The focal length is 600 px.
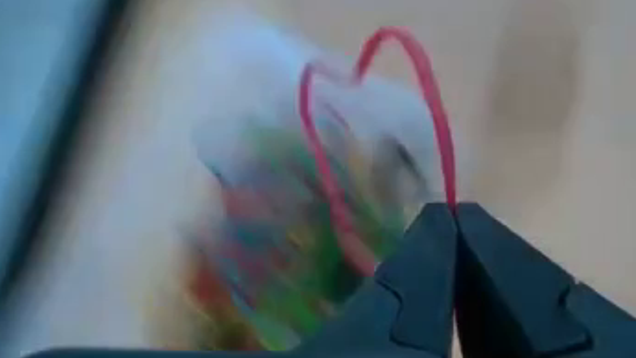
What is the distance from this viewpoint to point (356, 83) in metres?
0.329

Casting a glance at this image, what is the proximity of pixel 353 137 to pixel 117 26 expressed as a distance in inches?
7.03

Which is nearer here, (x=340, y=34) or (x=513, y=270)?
(x=513, y=270)

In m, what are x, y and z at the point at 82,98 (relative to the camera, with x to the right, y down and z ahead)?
(-0.146, -0.051, 0.386)

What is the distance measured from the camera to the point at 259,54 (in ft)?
1.158

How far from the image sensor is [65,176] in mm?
377

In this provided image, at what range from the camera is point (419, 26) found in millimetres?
325

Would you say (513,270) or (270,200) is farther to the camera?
(270,200)

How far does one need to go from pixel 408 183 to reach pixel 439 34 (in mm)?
85

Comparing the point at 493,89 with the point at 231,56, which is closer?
the point at 493,89

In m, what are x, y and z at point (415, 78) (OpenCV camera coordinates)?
(0.054, -0.055, 0.319)

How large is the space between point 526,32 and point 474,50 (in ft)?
0.095

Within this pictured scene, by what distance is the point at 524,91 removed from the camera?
299mm

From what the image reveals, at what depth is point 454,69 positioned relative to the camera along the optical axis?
0.314m

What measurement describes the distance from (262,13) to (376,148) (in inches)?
4.45

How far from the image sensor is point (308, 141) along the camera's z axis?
0.331 m

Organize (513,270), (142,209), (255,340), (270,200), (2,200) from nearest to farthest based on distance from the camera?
(513,270) → (255,340) → (270,200) → (142,209) → (2,200)

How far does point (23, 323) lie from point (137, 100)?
14.1 cm

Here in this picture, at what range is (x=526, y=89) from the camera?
0.299 m

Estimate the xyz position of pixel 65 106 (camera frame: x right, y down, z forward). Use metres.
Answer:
(-0.154, -0.046, 0.381)

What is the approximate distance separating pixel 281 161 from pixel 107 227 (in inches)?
4.33

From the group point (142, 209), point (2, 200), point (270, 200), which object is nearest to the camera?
point (270, 200)

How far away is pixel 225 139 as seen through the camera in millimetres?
348
